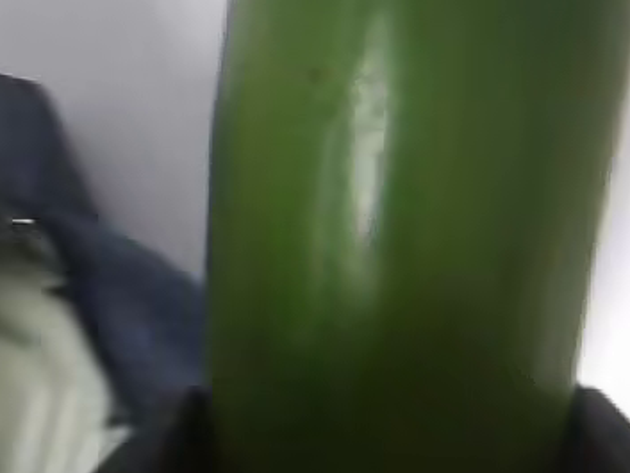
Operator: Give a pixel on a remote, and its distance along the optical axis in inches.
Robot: not in view
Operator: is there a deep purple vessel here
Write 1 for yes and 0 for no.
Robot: 0
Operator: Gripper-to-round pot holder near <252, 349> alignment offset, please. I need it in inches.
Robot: not found
Operator: Please give the horizontal and the vertical move that line up the jaws with the cucumber near <411, 281>. I need it in inches.
Robot: right by 0.1 inches, then up by 1.3 inches
